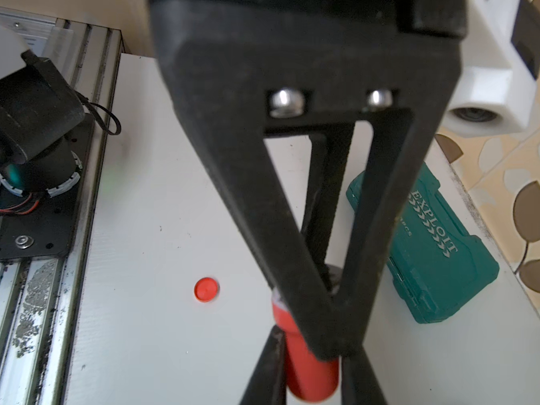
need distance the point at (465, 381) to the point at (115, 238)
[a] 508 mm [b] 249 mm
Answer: a
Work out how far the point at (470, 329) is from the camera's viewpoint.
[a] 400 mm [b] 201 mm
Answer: a
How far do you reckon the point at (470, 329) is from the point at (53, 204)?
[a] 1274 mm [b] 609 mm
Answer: b
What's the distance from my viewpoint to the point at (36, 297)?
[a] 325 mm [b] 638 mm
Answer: a
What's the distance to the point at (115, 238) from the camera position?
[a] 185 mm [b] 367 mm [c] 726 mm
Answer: b
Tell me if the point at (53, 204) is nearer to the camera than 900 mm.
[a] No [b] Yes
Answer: b
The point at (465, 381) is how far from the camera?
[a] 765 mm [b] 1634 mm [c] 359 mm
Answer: c
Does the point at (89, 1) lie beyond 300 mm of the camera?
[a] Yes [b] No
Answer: a
